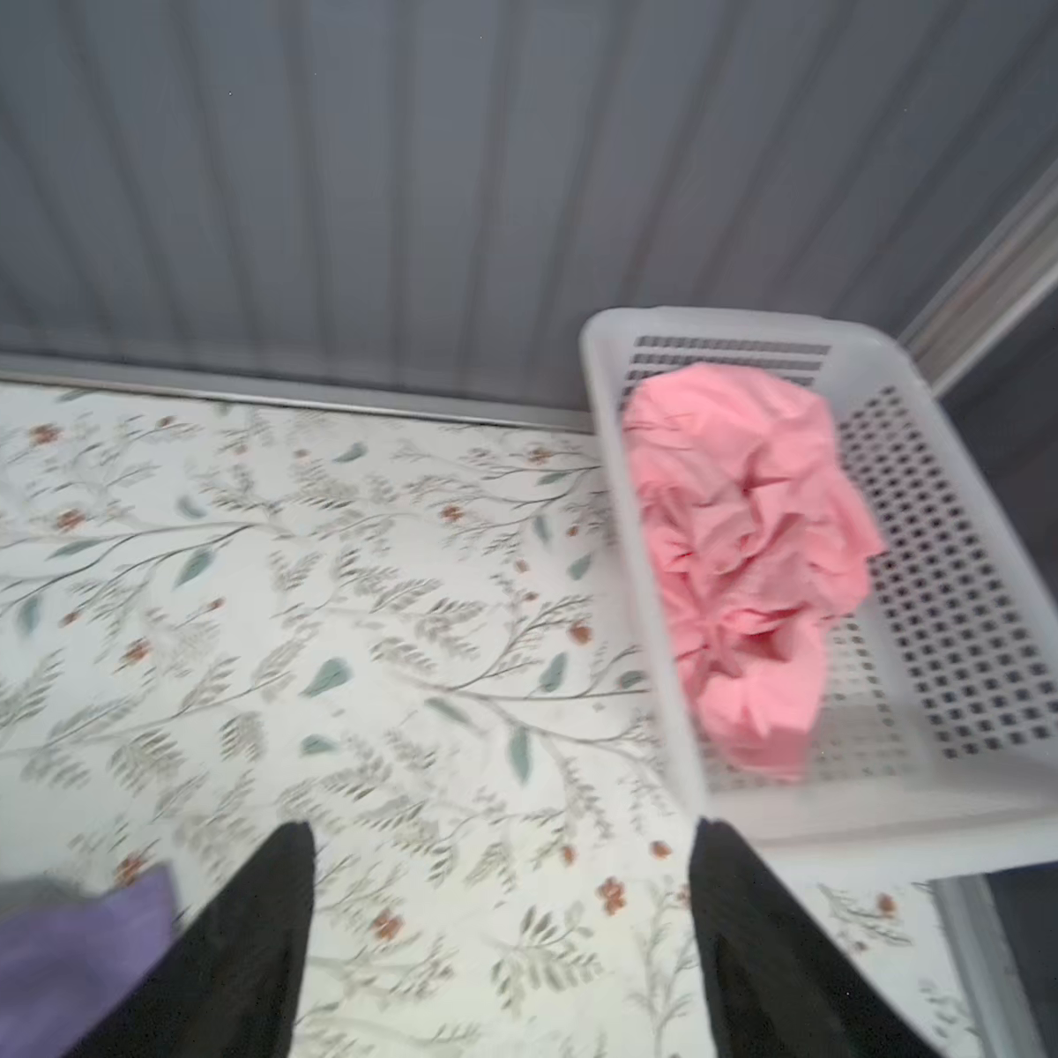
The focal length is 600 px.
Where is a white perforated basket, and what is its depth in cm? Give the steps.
Pixel: (974, 765)
Edge pixels: (813, 317), (926, 878)
Size in pixels = sqrt((926 - 813)^2 + (878 - 317)^2) = 572 px
Physical size: about 36.1 cm
Depth = focal length * physical size / size in pixels = 600 * 36.1 / 572 = 37.9 cm
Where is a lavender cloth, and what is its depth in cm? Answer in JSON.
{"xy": [4, 989], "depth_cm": 25.8}
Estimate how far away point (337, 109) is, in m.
0.34
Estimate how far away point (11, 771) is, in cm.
32.8
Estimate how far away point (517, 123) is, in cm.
35.0
